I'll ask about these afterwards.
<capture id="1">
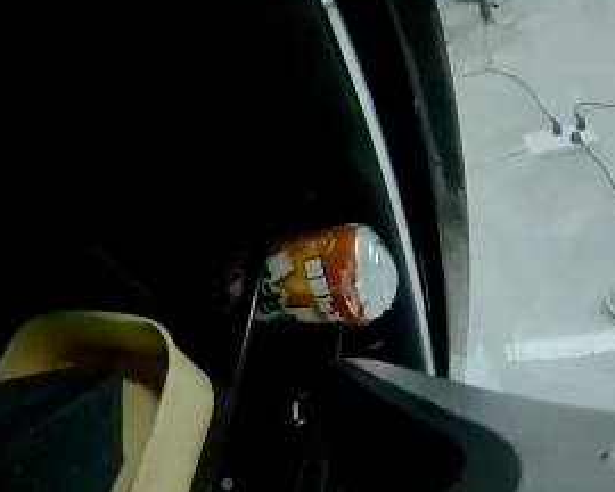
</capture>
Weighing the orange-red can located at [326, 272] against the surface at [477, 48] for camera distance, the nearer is the orange-red can located at [326, 272].
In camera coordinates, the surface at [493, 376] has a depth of 72.9 centimeters.
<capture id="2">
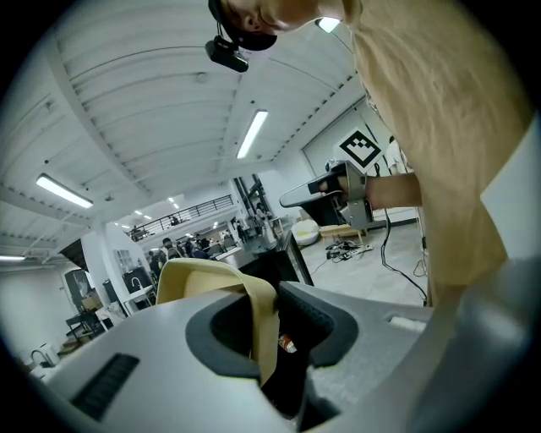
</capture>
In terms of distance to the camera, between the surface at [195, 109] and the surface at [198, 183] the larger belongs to the surface at [198, 183].
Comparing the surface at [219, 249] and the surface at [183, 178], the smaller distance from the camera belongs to the surface at [183, 178].
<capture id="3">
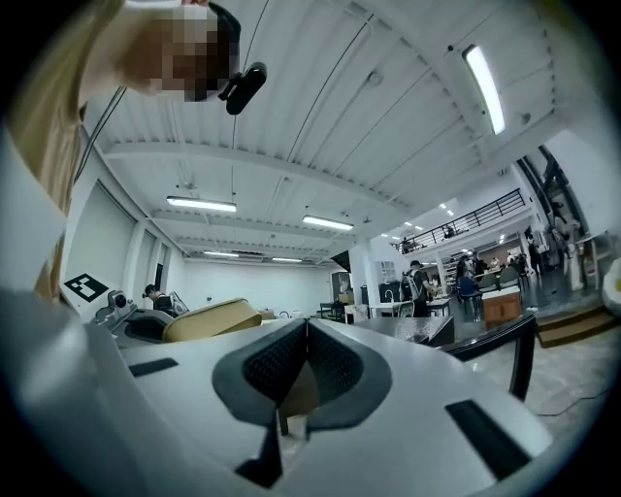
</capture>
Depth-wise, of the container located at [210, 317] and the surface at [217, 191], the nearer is the container located at [210, 317].
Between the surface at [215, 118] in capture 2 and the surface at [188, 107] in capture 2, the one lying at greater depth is the surface at [215, 118] in capture 2.
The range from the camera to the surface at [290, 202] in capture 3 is 278.1 centimeters.
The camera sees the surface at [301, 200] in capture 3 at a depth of 273.8 centimeters.
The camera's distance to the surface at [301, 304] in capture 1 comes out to 21.6 centimeters.
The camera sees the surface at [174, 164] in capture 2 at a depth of 213.6 centimeters.
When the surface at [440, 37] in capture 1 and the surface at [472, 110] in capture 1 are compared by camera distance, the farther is the surface at [472, 110] in capture 1.
